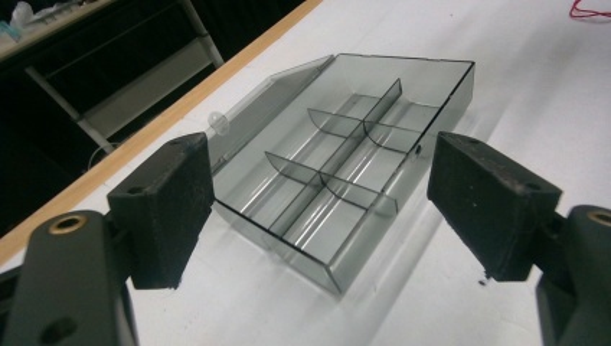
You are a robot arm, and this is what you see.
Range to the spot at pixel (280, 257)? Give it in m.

It's roughly 0.214 metres from the lens.

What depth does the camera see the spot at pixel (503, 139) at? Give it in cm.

Somewhere near 22.4 centimetres.

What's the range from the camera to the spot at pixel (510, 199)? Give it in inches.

Estimated at 2.9 inches.

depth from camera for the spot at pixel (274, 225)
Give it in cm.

About 20.8 centimetres from the camera.

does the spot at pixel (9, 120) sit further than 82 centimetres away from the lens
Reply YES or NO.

YES

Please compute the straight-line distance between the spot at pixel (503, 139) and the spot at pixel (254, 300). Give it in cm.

Straight line: 20.6 centimetres.

